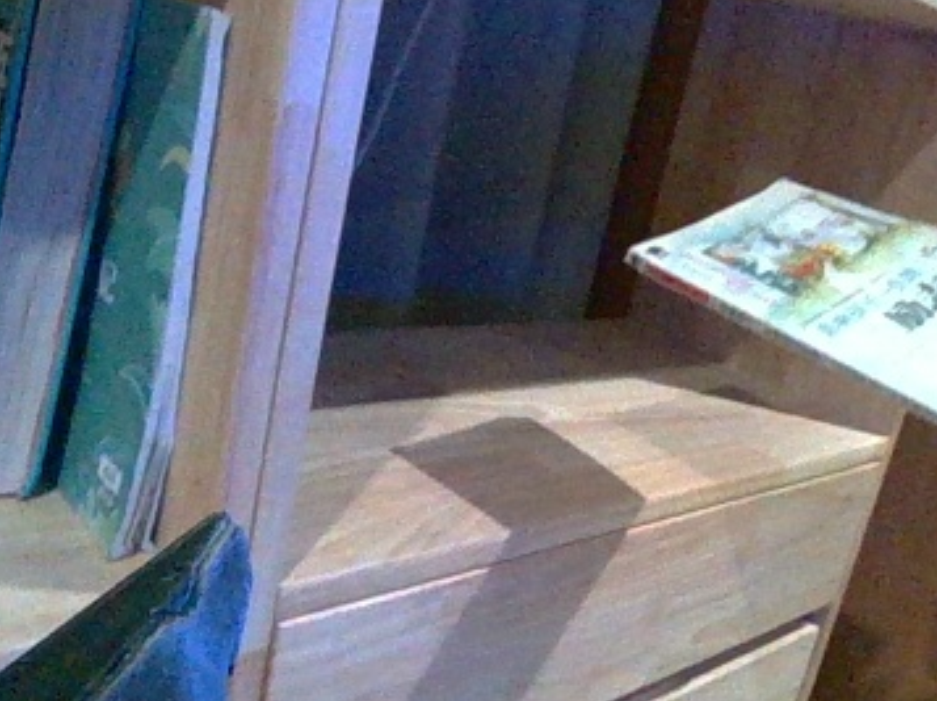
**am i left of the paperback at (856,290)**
yes

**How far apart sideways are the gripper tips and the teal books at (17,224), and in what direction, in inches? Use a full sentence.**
Lining my fingers up with the teal books at (17,224) takes a sideways move of 8.9 in to the left.

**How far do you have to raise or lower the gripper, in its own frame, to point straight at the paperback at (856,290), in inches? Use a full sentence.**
The up/down move of the end effector in its own frame that lines it up with the paperback at (856,290) is 5.9 in down.

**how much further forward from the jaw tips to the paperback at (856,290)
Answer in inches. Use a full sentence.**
Only counting the approach direction, the paperback at (856,290) is forward of the fingertip plane by 13.7 in.

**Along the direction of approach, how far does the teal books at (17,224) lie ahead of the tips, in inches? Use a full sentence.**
The along-axis distance from the fingertips to the teal books at (17,224) works out to 12.0 in.

